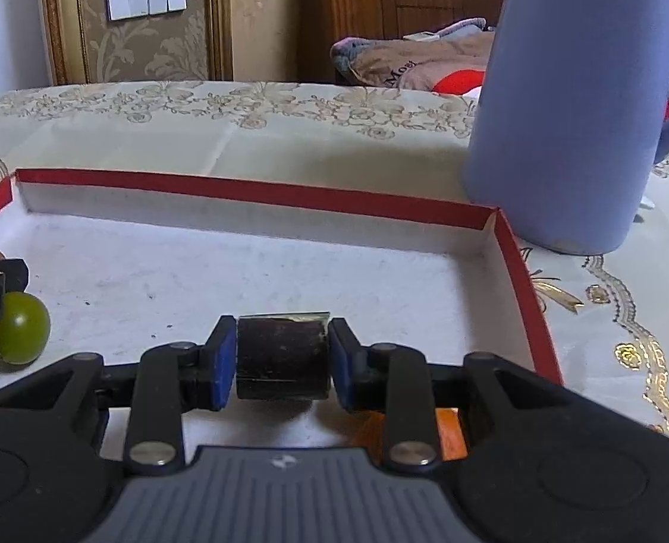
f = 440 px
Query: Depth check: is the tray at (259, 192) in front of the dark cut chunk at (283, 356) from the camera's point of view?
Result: no
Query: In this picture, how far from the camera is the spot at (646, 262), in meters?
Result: 0.272m, roughly.
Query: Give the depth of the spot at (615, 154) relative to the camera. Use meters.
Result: Looks like 0.239m.
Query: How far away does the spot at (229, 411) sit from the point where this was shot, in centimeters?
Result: Roughly 17.3cm.
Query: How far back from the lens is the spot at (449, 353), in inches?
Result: It's roughly 8.0in from the lens.
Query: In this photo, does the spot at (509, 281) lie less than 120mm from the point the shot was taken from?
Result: no
